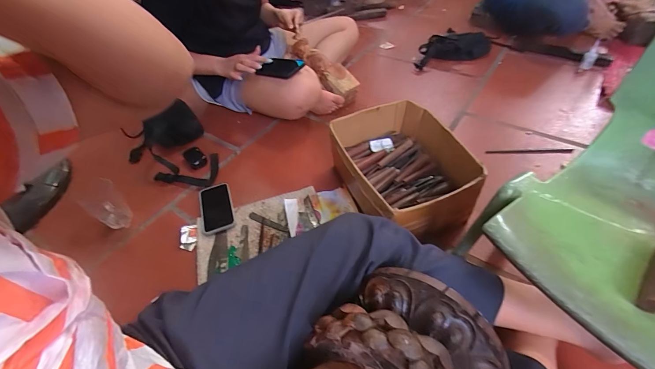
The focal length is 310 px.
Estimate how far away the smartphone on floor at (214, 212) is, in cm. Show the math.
Endpoints: (213, 185), (219, 232)
Physical size ≈ 12.0 cm
Apparent size = √((219 - 213)² + (232 - 185)²) = 47 px
Distance = focal length · physical size / apparent size = 310 · 12.0 / 47 = 79.1 cm
